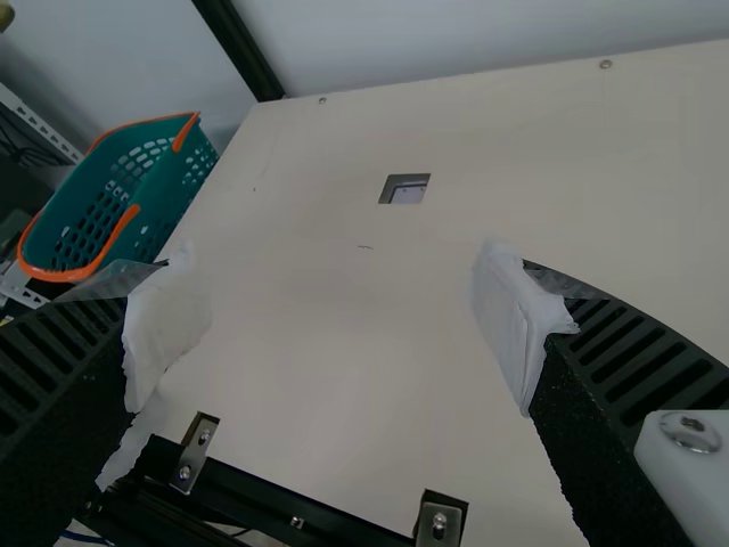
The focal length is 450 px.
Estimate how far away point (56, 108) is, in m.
1.137
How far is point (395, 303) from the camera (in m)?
0.490
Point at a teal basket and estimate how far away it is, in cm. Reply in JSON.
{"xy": [128, 164], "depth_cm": 92.0}
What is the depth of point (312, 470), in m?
0.424
